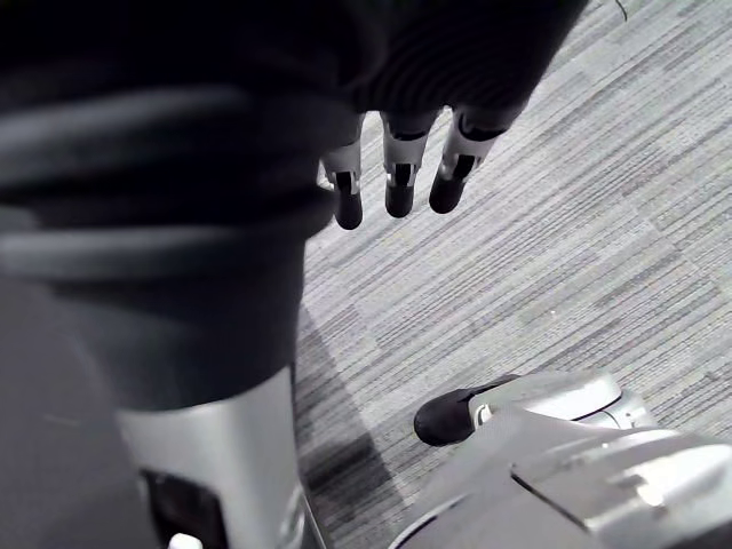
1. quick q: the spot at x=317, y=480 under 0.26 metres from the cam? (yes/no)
no
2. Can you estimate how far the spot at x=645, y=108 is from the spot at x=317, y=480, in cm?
85.5 centimetres
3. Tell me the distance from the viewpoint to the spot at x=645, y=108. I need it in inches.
22.5 inches
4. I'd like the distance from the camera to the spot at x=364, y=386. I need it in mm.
646 millimetres
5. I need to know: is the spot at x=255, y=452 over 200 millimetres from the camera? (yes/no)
no
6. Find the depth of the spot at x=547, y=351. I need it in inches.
21.5 inches
